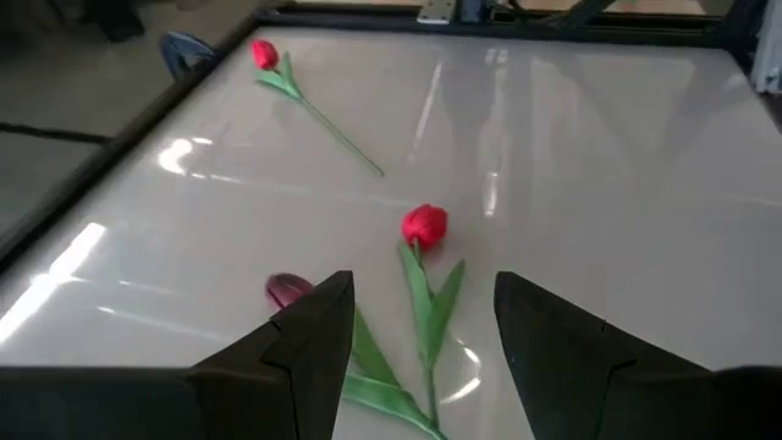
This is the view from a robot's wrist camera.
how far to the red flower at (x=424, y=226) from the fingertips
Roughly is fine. Something like 23cm.
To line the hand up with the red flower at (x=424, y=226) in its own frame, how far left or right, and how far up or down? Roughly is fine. Move 2cm to the right and 6cm down.
